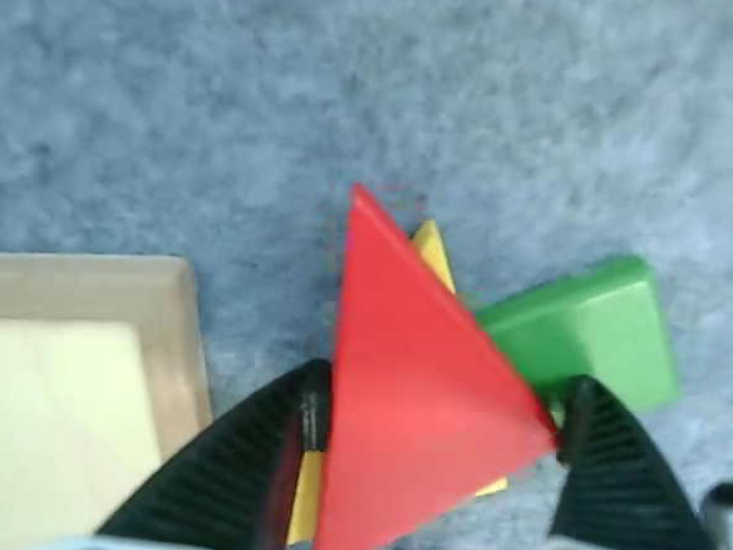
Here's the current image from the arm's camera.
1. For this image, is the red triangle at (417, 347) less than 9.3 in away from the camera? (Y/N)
Y.
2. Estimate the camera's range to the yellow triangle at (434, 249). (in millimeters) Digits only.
107
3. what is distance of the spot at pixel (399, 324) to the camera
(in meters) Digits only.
0.101
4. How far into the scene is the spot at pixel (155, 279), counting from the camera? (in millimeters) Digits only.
107
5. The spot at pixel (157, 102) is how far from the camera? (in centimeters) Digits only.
10.0
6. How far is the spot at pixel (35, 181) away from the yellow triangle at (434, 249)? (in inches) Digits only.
3.0
